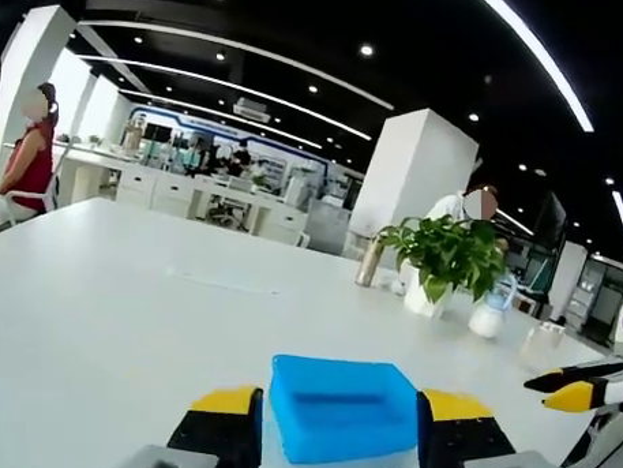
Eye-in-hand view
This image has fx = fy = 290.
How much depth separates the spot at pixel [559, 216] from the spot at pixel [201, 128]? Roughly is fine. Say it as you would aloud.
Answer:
Three hundred fifty-six centimetres.
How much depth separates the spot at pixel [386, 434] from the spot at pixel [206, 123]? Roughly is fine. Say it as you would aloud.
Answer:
Four hundred eighty-three centimetres.
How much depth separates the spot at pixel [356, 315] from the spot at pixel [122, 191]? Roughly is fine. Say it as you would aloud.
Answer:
One hundred sixty centimetres.
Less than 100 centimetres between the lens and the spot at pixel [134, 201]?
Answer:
No.
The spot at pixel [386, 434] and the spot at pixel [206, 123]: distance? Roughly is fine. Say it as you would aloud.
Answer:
Five hundred seventy-nine centimetres.
